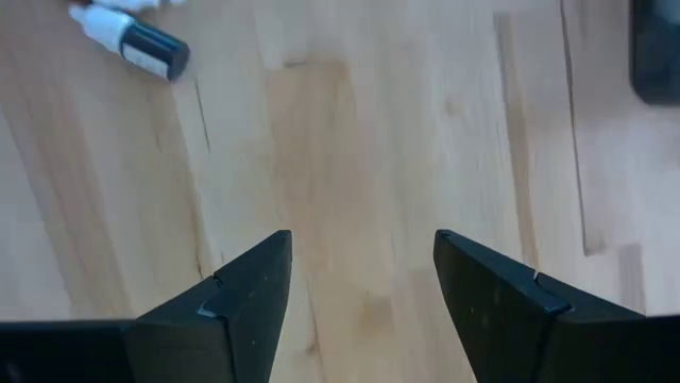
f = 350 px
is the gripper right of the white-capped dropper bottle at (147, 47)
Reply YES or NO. YES
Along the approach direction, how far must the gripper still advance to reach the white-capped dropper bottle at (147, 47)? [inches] 2.7 inches forward.
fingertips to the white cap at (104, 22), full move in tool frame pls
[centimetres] The gripper should go 11.2 centimetres left, 7.1 centimetres up and 6.8 centimetres forward.
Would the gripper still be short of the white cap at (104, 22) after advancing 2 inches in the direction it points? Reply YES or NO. YES
